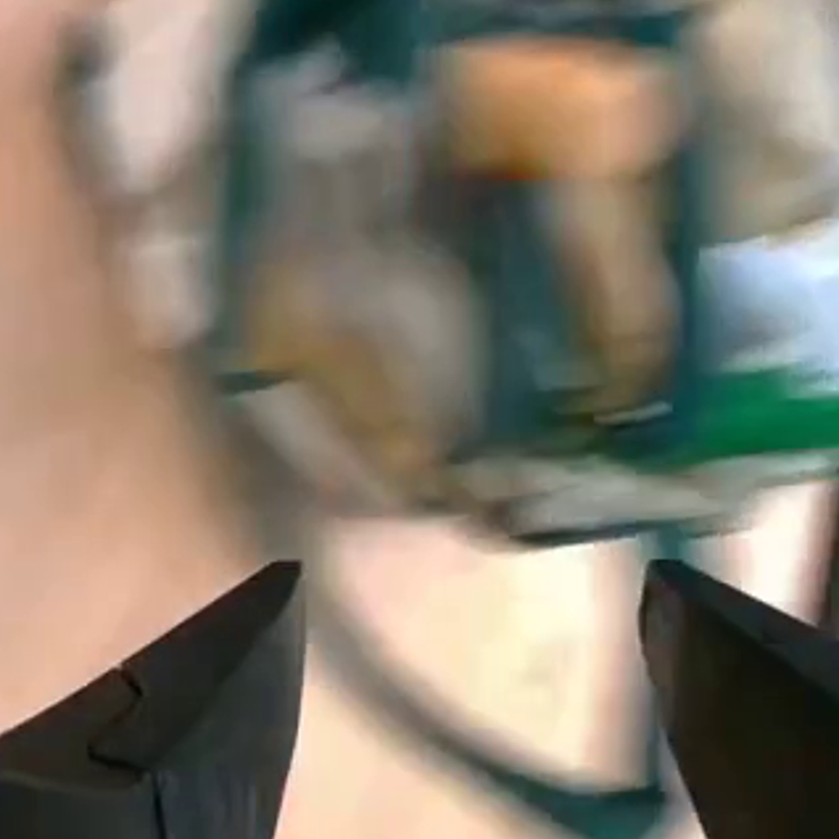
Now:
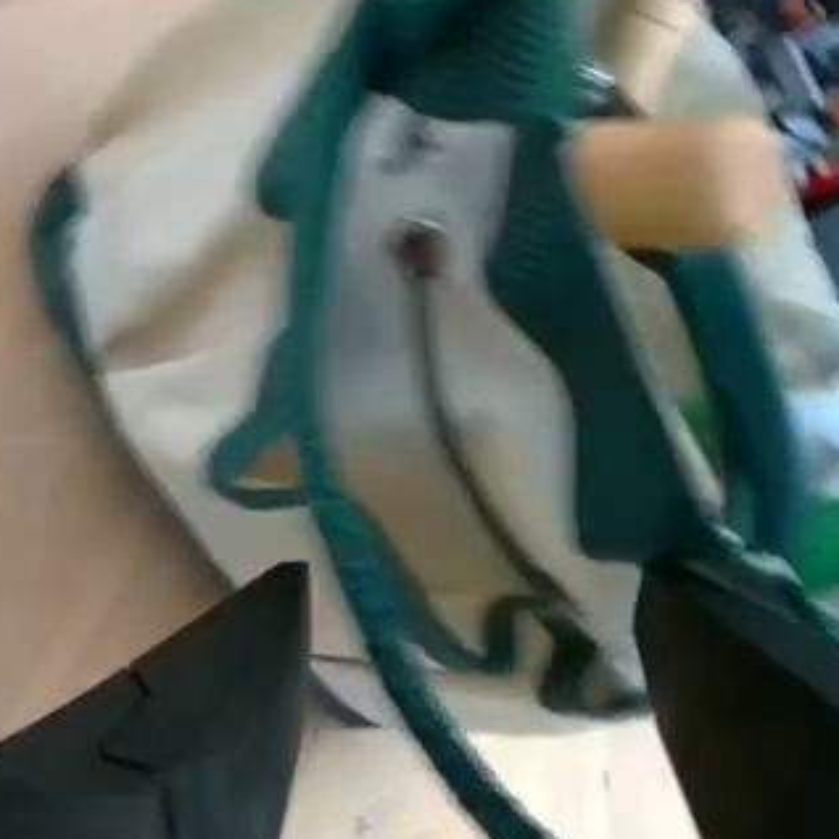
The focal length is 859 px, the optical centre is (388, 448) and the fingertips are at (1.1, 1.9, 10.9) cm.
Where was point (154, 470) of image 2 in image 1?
[173, 340]
